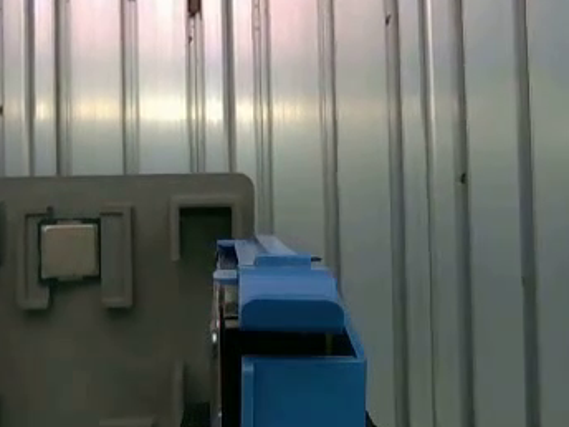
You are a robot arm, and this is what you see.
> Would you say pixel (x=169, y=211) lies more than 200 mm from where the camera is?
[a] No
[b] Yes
[b]
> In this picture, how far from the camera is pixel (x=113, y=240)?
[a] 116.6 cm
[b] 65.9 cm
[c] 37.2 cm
[c]
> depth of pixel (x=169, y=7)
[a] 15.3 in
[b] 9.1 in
[a]
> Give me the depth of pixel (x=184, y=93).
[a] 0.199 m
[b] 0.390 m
[b]
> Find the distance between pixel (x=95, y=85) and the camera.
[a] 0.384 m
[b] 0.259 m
[a]
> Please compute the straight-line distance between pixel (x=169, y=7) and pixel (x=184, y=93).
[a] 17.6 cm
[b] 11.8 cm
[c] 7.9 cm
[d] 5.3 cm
[d]
